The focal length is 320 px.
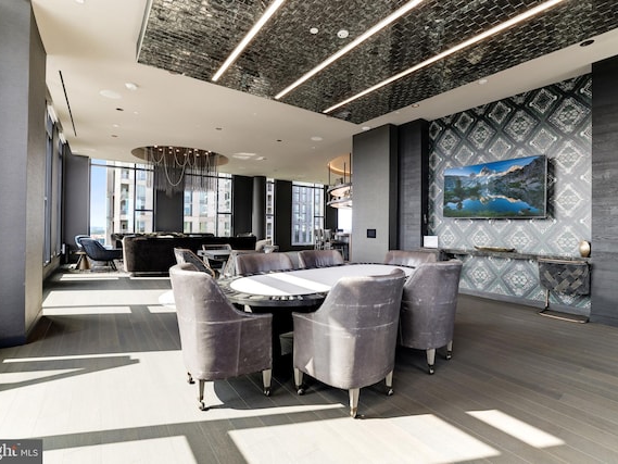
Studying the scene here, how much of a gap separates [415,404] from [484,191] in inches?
185

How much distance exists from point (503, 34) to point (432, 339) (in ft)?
10.9

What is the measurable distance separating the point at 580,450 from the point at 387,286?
55.0 inches

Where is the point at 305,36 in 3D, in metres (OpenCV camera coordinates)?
(-0.03, -2.19, 3.61)

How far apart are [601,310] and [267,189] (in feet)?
42.4

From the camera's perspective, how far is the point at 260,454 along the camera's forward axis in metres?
1.76

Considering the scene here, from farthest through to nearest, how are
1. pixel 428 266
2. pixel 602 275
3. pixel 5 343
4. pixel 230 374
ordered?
pixel 602 275 > pixel 5 343 > pixel 428 266 > pixel 230 374

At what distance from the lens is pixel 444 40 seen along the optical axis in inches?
143

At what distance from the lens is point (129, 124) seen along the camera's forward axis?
7247 mm

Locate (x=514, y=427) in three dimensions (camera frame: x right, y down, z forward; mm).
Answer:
(1307, 1242, 2024)

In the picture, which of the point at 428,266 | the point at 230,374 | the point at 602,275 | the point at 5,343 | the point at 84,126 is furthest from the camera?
the point at 84,126

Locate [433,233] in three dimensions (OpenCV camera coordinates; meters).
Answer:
(2.63, 0.02, 6.71)

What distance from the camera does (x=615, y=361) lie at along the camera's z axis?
120 inches

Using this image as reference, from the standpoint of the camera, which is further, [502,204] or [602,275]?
[502,204]

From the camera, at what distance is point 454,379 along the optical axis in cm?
268

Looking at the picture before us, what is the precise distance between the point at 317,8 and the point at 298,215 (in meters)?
13.7

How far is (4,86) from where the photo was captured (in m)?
3.33

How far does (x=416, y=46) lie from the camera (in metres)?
3.74

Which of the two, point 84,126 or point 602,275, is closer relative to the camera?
point 602,275

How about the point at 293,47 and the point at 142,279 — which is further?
the point at 142,279

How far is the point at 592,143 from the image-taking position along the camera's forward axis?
4392 mm

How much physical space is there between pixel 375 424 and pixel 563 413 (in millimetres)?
1326

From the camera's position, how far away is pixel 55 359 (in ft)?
10.1
